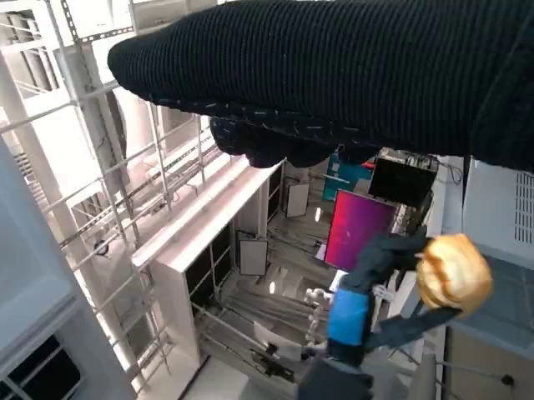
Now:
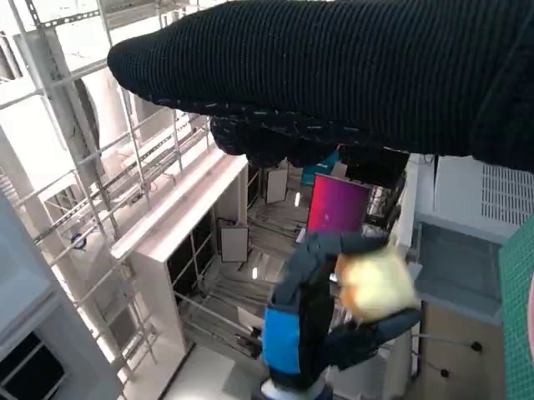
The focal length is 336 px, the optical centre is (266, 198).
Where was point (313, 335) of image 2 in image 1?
moved
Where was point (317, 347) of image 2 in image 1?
moved
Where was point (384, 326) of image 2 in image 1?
moved
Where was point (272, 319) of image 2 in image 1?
moved
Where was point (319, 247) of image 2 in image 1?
moved
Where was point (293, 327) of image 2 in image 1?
moved
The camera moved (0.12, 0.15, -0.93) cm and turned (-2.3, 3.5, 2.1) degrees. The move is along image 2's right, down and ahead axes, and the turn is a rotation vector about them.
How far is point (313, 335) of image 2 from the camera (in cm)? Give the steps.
Match in image 1: it moved, so can't triangulate
Estimated depth ≈ 24.8 cm
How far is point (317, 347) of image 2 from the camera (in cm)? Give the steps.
Match in image 1: it moved, so can't triangulate
Estimated depth ≈ 25.1 cm
